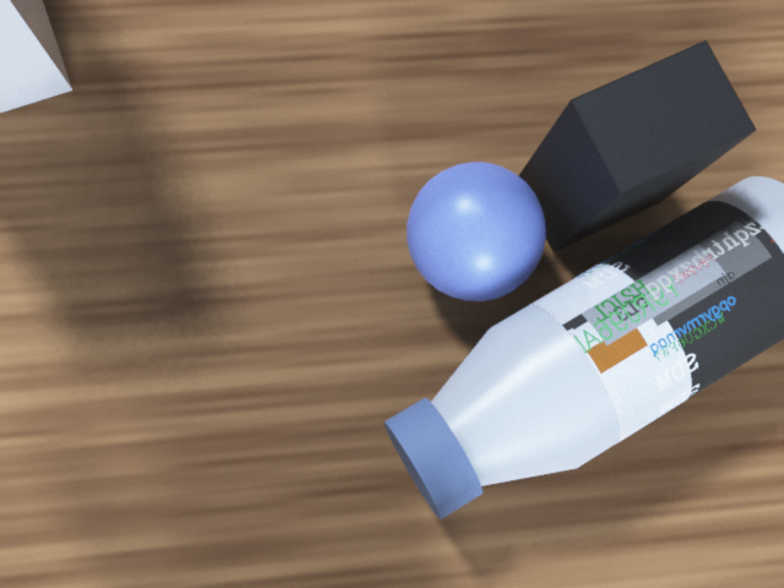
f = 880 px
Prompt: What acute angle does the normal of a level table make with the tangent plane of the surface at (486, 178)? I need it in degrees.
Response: approximately 56°

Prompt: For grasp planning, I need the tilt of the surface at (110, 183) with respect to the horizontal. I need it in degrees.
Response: approximately 0°

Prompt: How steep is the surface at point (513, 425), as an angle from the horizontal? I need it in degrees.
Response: approximately 22°

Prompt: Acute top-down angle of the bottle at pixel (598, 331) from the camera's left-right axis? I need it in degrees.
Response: approximately 31°

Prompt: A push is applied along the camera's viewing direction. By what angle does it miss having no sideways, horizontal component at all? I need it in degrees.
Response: approximately 11°

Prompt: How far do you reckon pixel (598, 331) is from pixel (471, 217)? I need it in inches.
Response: approximately 2 inches

